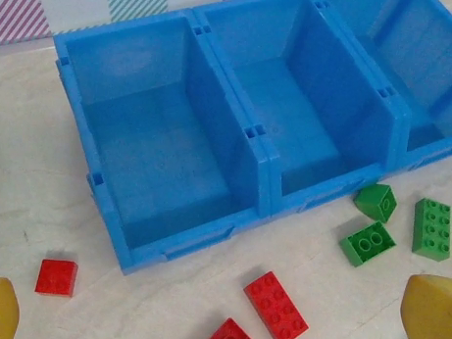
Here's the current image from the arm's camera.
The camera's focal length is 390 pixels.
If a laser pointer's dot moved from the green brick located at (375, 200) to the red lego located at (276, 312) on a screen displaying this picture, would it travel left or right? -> Left
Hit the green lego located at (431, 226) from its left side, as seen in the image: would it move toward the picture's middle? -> No
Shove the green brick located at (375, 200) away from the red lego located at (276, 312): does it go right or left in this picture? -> Right
